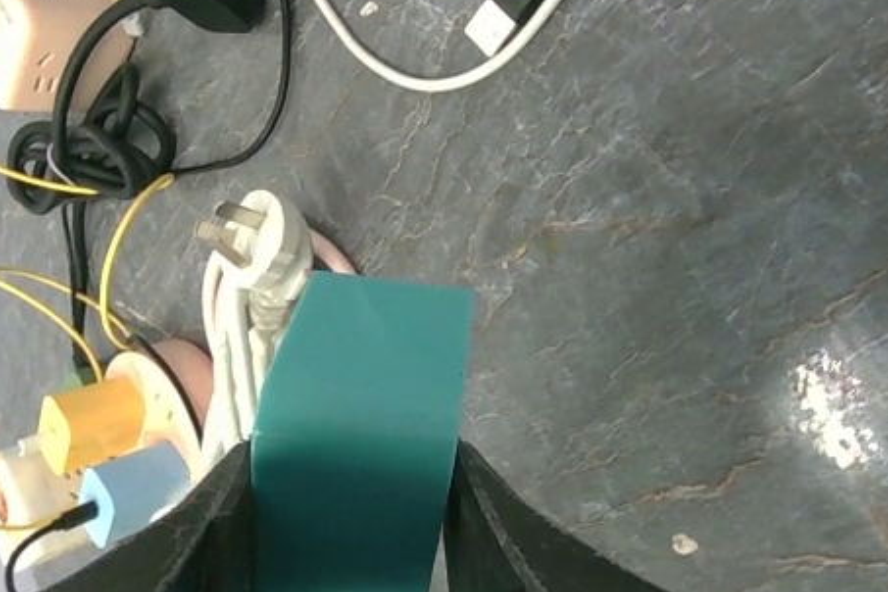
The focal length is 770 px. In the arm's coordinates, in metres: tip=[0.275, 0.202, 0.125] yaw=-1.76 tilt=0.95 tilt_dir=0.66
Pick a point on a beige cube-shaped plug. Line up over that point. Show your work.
Beige cube-shaped plug: at (18, 24)
Where the gripper would land: (638, 339)
Error right in the image ≈ -0.264 m
Error up in the image ≈ 0.102 m
Image right, in the arm's axes = (cos(yaw), sin(yaw)) = (cos(-1.76), sin(-1.76)) = (-0.188, -0.982)
Image up, in the arm's axes = (-sin(yaw), cos(yaw)) = (0.982, -0.188)
Move = error right × image right + error up × image up = -0.264 × (-0.188, -0.982) + 0.102 × (0.982, -0.188) = (0.150, 0.240) m
Target = tip + move = (0.275, 0.202) + (0.150, 0.240) = (0.425, 0.442) m
Distance to move = √(0.150² + 0.240²) = 0.283 m
Lined up before moving (within 0.02 m)? 0.283 ≥ 0.02, so no
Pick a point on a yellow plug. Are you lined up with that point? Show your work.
Yellow plug: at (91, 424)
Where the gripper would land: (638, 339)
Error right in the image ≈ -0.242 m
Error up in the image ≈ -0.080 m
Image right, in the arm's axes = (cos(yaw), sin(yaw)) = (cos(-1.76), sin(-1.76)) = (-0.188, -0.982)
Image up, in the arm's axes = (-sin(yaw), cos(yaw)) = (0.982, -0.188)
Move = error right × image right + error up × image up = -0.242 × (-0.188, -0.982) + (-0.080) × (0.982, -0.188) = (-0.033, 0.253) m
Target = tip + move = (0.275, 0.202) + (-0.033, 0.253) = (0.242, 0.455) m
Distance to move = √((-0.033)² + 0.253²) = 0.255 m
Lined up (within 0.02 m)? 0.255 ≥ 0.02, so no
